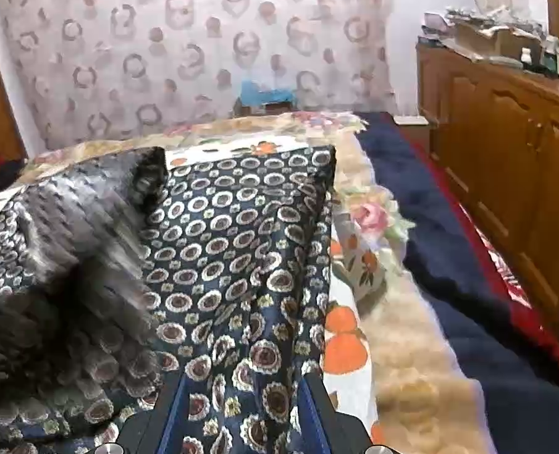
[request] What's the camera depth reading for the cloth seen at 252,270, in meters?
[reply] 0.21 m
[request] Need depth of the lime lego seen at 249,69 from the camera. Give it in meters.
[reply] not found
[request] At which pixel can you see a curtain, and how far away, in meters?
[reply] 190,16, 1.84 m
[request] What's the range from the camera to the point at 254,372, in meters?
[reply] 0.14 m
